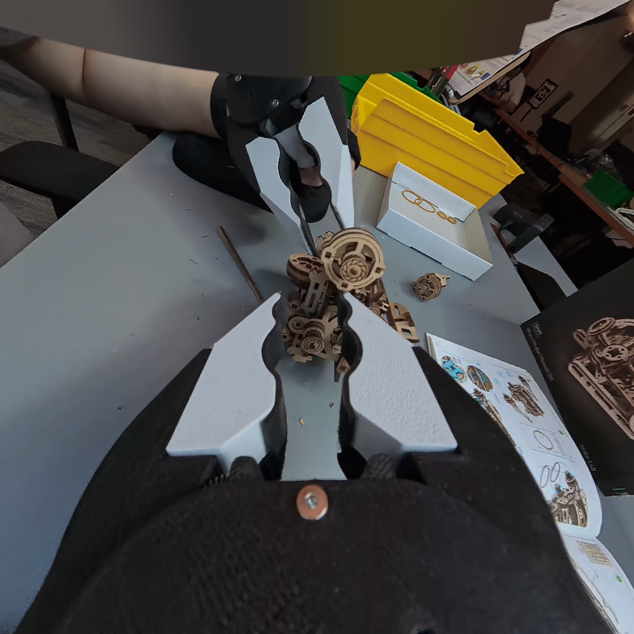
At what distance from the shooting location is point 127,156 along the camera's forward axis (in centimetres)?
127.8

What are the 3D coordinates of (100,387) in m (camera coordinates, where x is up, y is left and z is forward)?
(-0.040, 0.125, 0.153)

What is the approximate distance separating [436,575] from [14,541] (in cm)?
17.0

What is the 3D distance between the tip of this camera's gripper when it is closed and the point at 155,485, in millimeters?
113

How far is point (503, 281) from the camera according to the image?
1.412ft

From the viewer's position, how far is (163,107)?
29.2cm

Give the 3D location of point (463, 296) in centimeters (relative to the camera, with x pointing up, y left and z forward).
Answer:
(2.7, -19.8, 35.8)

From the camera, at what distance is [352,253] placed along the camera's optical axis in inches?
5.35

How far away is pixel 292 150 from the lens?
0.751 feet

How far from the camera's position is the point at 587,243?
1.747 m

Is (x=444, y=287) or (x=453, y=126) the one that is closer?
(x=444, y=287)

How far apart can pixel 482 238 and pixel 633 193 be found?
84.03 inches

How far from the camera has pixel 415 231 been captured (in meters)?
0.361

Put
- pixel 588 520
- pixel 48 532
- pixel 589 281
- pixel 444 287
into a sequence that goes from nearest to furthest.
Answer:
pixel 48 532
pixel 588 520
pixel 444 287
pixel 589 281

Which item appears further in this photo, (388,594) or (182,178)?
(182,178)

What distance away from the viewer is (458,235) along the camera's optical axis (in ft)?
1.519

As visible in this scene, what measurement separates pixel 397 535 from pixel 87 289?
0.225m

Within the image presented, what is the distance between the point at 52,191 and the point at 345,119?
393 millimetres

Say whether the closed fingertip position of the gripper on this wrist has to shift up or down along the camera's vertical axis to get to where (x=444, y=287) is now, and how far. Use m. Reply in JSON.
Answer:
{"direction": "up", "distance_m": 0.026}

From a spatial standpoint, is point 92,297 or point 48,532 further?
point 92,297

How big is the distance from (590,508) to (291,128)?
1.295 feet

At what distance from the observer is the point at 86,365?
0.157 m

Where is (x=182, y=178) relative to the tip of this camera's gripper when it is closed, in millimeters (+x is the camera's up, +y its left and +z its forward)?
(134, 141, 130)

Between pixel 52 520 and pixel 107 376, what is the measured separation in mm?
68

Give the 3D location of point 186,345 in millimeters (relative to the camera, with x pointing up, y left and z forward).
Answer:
(-20, 91, 185)

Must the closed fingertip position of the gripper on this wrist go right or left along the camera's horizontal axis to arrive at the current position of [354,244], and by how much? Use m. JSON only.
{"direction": "right", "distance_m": 0.021}

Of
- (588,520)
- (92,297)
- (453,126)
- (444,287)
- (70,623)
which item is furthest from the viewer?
(453,126)
